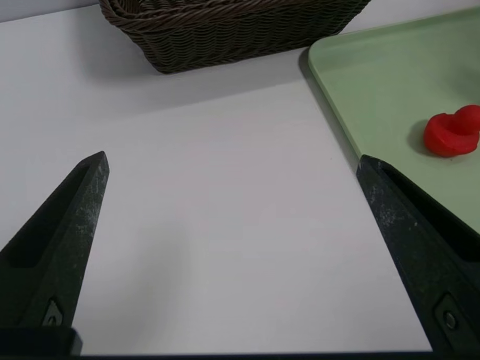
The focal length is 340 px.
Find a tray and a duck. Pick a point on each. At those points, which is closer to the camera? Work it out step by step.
Tray: pixel (397, 78), depth ≈ 36.9 cm
Duck: pixel (454, 132), depth ≈ 30.4 cm
Compare the depths: 30.4 < 36.9
Answer: duck
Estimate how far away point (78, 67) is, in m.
0.41
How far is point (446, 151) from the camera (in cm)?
30.5
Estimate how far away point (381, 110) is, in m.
0.35
